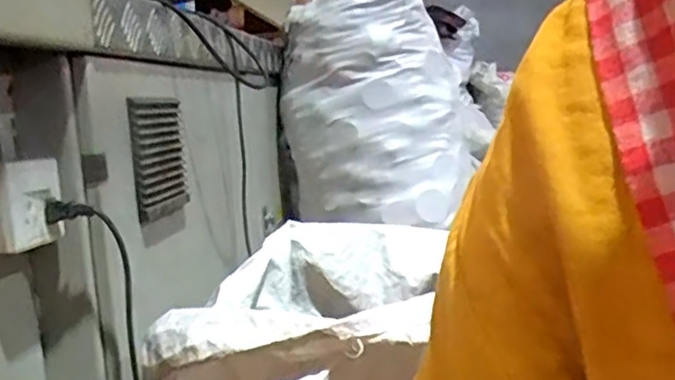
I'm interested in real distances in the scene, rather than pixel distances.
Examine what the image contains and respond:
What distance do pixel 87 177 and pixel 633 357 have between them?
610 mm

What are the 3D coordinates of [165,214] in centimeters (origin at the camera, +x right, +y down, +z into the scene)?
(-21.9, 3.1, 82.3)

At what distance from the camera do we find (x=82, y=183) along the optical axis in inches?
26.50

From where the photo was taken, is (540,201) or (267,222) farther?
(267,222)

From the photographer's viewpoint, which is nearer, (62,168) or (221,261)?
(62,168)

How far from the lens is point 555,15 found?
222 mm

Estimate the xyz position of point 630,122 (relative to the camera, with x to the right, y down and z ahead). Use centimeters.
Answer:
(8.5, -2.0, 18.9)

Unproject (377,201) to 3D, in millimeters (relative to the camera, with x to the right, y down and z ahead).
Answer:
(83, 23, 1357)

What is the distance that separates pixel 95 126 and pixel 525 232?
1.904 feet

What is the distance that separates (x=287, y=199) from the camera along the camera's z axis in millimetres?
1636

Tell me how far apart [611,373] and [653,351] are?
0.01 metres

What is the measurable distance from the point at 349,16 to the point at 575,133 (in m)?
1.16

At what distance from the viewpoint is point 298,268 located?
64.8cm

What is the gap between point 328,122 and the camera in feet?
4.37

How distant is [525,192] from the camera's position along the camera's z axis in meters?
0.20

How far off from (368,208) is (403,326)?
0.96 m

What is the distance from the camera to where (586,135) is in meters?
0.20

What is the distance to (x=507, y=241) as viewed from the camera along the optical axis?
20.7 cm

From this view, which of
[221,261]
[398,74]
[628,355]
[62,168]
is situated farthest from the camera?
[398,74]

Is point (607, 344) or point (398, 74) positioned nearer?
point (607, 344)

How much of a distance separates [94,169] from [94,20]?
154 mm

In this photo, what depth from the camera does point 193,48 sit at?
0.94m

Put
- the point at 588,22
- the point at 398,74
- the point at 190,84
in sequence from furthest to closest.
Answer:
the point at 398,74 > the point at 190,84 > the point at 588,22
